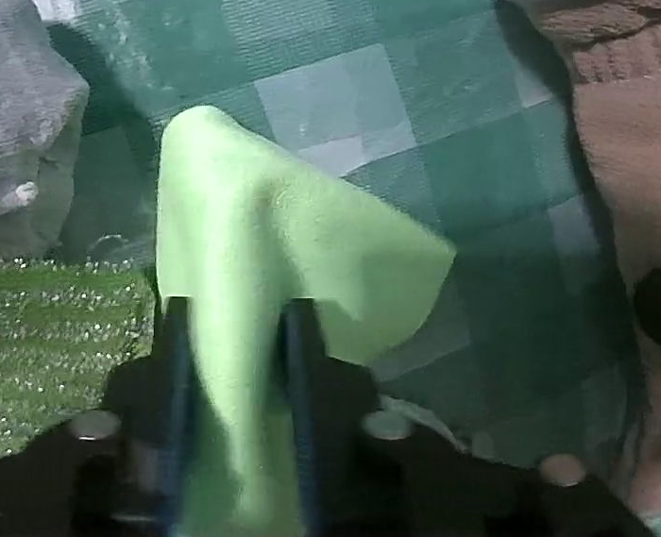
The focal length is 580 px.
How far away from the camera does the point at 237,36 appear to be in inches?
5.30

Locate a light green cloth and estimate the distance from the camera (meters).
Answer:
(267, 227), 0.115 meters

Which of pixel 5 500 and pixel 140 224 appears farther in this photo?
pixel 140 224

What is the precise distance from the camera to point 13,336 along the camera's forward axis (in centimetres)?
11.0

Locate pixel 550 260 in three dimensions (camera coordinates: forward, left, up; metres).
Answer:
(0.167, -0.067, 0.000)

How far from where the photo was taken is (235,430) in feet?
0.334

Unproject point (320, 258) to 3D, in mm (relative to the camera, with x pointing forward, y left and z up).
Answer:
(125, 2, 2)

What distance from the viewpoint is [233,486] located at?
10.1cm

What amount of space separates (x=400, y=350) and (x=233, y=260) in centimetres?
6.9

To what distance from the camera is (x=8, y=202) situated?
93 millimetres

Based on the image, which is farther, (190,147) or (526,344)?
(526,344)

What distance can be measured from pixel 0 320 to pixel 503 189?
0.133 meters

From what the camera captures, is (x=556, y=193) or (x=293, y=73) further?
(x=556, y=193)

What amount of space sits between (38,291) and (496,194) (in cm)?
12.1

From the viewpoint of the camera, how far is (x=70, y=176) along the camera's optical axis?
12.0 cm

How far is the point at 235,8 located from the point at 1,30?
0.202ft

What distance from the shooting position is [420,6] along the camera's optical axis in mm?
144

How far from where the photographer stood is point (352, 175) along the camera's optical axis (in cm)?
14.8
